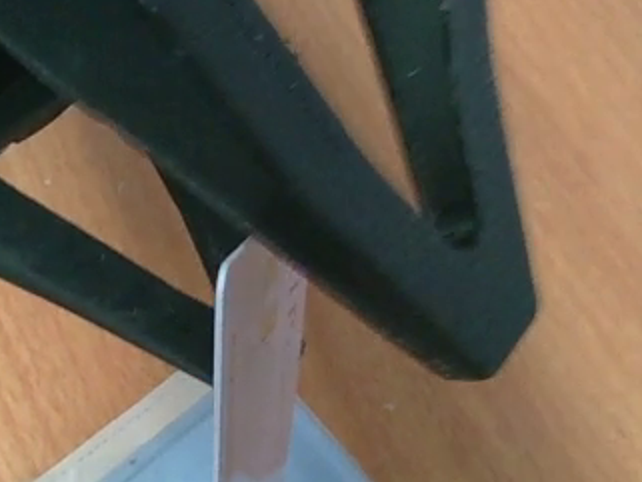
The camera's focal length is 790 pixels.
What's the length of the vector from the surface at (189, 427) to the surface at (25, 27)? Around 17.7 cm
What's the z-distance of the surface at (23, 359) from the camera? Around 22.7 cm
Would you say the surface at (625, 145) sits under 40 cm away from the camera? Yes
